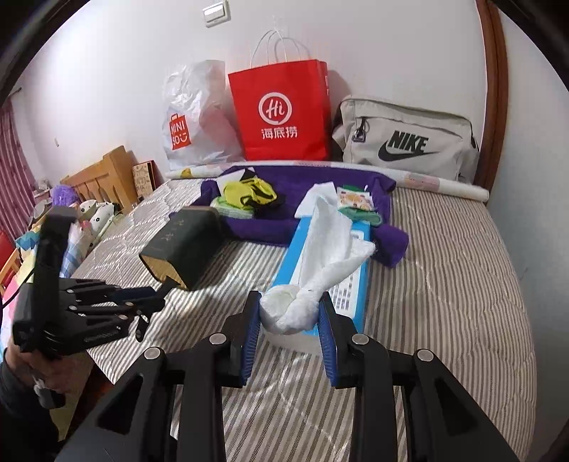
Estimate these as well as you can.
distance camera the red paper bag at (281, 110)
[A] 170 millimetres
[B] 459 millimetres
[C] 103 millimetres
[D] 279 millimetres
B

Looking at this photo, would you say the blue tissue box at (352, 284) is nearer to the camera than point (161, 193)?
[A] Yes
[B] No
A

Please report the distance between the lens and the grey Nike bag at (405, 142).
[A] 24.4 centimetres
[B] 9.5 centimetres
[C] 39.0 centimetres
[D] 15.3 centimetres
C

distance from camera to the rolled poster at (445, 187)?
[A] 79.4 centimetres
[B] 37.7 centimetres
B

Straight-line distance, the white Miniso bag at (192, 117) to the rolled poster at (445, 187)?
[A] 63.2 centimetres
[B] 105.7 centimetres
A

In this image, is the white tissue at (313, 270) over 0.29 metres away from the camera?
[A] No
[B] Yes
A

